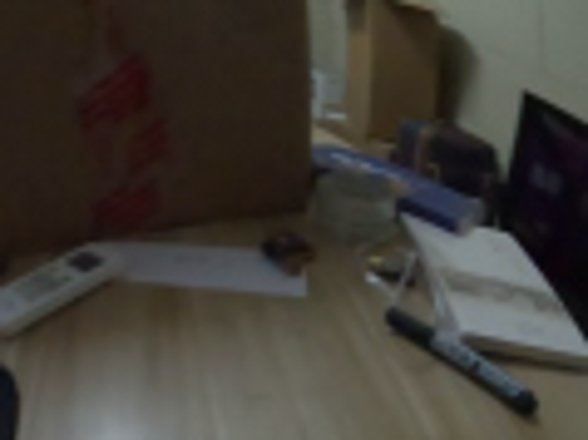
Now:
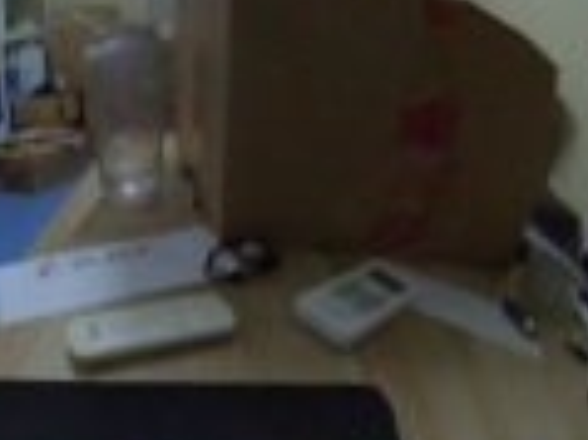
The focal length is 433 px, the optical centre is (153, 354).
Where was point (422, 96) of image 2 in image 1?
[94, 73]
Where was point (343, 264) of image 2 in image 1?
[68, 256]
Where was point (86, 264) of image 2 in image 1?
out of view
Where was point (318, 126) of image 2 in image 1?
[0, 143]
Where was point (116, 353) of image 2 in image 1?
out of view
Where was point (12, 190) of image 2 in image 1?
out of view
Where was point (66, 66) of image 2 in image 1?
out of view
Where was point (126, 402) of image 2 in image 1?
out of view
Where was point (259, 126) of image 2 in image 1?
out of view
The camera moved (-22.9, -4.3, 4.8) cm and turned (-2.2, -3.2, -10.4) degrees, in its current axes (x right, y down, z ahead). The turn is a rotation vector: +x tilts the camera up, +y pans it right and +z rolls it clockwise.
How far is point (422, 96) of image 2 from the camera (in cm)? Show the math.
Match in image 1: (94, 73)
Lens distortion: too large to triangulate
Estimated depth: about 27.6 cm
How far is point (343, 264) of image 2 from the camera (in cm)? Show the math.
Match in image 1: (68, 256)
Lens distortion: too large to triangulate
Estimated depth: about 38.9 cm
